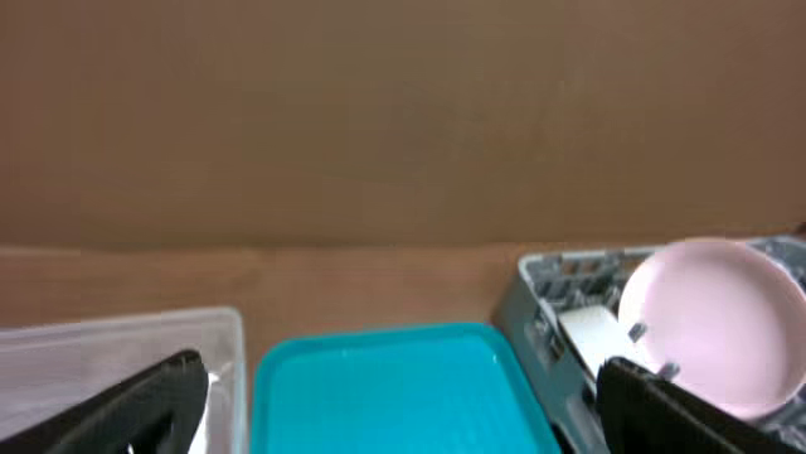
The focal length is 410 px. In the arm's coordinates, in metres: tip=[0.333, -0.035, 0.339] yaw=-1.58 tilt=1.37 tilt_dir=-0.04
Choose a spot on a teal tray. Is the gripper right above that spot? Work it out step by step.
Teal tray: pixel (391, 391)
Where the gripper would land: below the picture
Error right in the picture ≈ 0.029 m
Error up in the picture ≈ 0.196 m
Picture right, in the arm's axes = (cos(yaw), sin(yaw)) = (cos(-1.58), sin(-1.58)) = (-0.009, -1.000)
Picture up, in the arm's axes = (-sin(yaw), cos(yaw)) = (1.000, -0.009)
Move = error right · picture right + error up · picture up = 0.029 · (-0.009, -1.000) + 0.196 · (1.000, -0.009) = (0.196, -0.031) m
Target = tip + move = (0.333, -0.035) + (0.196, -0.031) = (0.529, -0.066) m
Distance to move = √(0.196² + (-0.031)²) = 0.198 m
Lined up (within 0.02 m)? 0.198 ≥ 0.02, so no
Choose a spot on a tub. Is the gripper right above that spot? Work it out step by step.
Tub: pixel (113, 347)
Where the gripper would land: below the picture
Error right in the picture ≈ -0.241 m
Error up in the picture ≈ 0.178 m
Picture right, in the arm's axes = (cos(yaw), sin(yaw)) = (cos(-1.58), sin(-1.58)) = (-0.009, -1.000)
Picture up, in the arm's axes = (-sin(yaw), cos(yaw)) = (1.000, -0.009)
Move = error right · picture right + error up · picture up = -0.241 · (-0.009, -1.000) + 0.178 · (1.000, -0.009) = (0.180, 0.239) m
Target = tip + move = (0.333, -0.035) + (0.180, 0.239) = (0.513, 0.204) m
Distance to move = √(0.180² + 0.239²) = 0.299 m
Lined up (within 0.02 m)? 0.299 ≥ 0.02, so no
